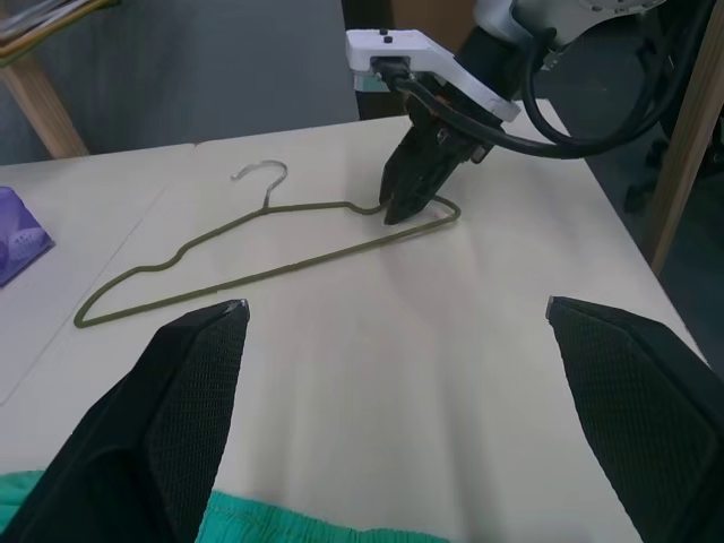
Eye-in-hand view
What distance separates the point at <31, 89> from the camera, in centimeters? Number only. 52.8
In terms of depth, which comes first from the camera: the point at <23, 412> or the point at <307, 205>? point at <23, 412>
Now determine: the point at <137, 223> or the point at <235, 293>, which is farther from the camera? point at <137, 223>
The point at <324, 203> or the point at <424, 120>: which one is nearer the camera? point at <424, 120>
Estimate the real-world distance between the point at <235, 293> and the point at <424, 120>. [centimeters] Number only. 16.7
